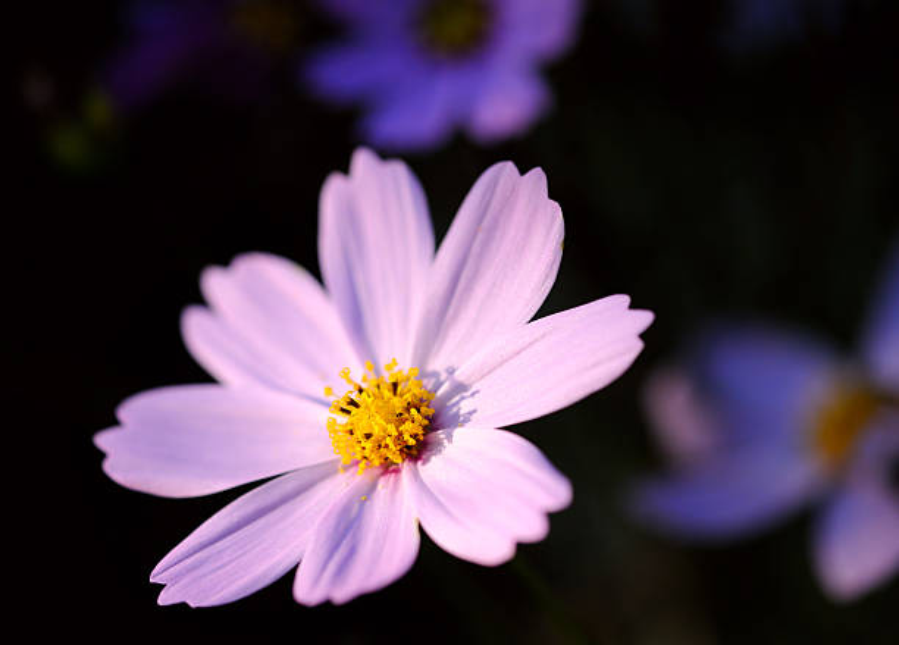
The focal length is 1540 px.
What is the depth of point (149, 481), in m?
0.19
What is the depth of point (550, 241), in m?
0.18
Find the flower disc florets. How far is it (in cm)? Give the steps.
Position in the image: (379, 418)
Opposite edges: (338, 454), (420, 381)
Span in pixels = sqrt((420 - 338)^2 + (454 - 381)^2) = 110 px
True span: about 1.4 cm
Distance from the camera = focal length * true span / span in pixels = 1540 * 1.4 / 110 = 19.6 cm
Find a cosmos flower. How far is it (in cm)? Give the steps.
Position in the image: (373, 393)
Opposite edges: (153, 573), (558, 260)
Span in pixels = sqrt((558 - 153)^2 + (573 - 260)^2) = 512 px
True span: about 6.4 cm
Distance from the camera = focal length * true span / span in pixels = 1540 * 6.4 / 512 = 19.2 cm
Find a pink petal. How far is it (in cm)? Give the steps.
Position in the image: (212, 438)
Opposite edges: (100, 447), (323, 429)
Span in pixels = sqrt((323 - 100)^2 + (447 - 429)^2) = 224 px
True span: about 2.9 cm
Distance from the camera = focal length * true span / span in pixels = 1540 * 2.9 / 224 = 19.9 cm
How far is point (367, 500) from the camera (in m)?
0.19
